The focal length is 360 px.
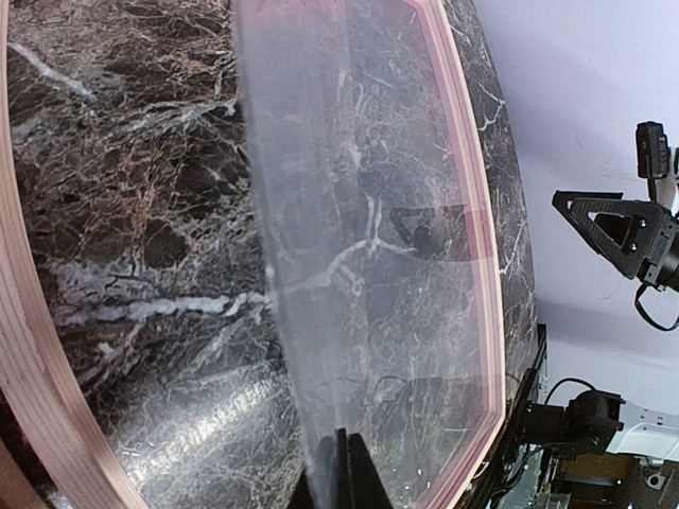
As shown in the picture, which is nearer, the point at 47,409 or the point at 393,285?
the point at 47,409

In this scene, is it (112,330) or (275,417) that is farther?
(275,417)

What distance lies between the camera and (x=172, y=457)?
108 millimetres

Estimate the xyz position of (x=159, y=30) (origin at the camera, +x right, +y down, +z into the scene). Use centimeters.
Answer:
(-6.4, -8.4, 10.8)

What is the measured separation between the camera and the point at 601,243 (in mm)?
243

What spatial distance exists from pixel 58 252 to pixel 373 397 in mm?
165

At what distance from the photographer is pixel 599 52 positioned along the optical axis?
380mm

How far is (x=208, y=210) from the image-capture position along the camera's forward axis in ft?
0.412

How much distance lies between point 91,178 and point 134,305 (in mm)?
43

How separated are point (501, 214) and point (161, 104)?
14.60 inches

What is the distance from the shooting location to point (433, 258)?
0.793 feet

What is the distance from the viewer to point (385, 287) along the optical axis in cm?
19.9

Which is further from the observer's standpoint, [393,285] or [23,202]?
[393,285]

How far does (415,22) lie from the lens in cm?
24.9

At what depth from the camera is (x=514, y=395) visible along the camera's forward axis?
1.429ft

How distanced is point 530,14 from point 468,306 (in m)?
0.483

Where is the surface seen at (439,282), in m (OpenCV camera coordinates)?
(0.076, 0.018, 0.247)
